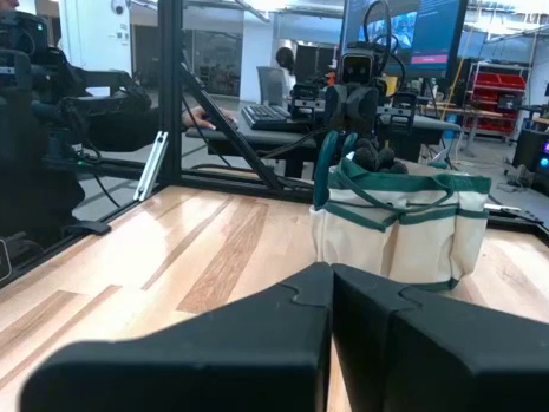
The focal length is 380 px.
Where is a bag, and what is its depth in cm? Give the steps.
Location: (400, 223)
Edges: (313, 206), (482, 238)
Size in the image = √((482 − 313)² + (238 − 206)²) = 172 px
Actual size ≈ 21.0 cm
Depth = focal length × actual size ÷ size in the image = 380 × 21.0 ÷ 172 = 46.4 cm
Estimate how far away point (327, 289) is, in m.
0.076
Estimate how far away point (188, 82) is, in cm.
71.9
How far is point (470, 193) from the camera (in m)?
0.457
